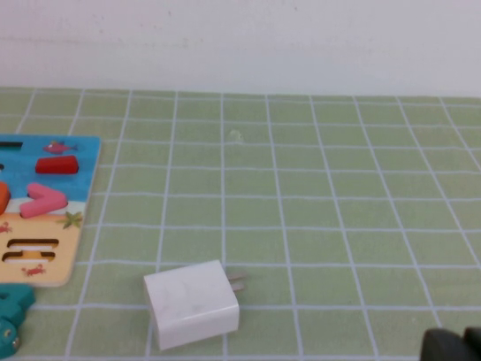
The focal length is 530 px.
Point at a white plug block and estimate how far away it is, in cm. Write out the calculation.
Location: (192, 303)
Edge pixels: (153, 313), (234, 293)
Size in pixels = √((234 - 153)² + (313 - 293)²) = 83 px
True size ≈ 5.2 cm
Depth = focal length × true size / size in pixels = 530 × 5.2 / 83 = 33.2 cm
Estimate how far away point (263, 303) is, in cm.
36.9
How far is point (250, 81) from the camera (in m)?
0.57
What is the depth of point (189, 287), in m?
0.34
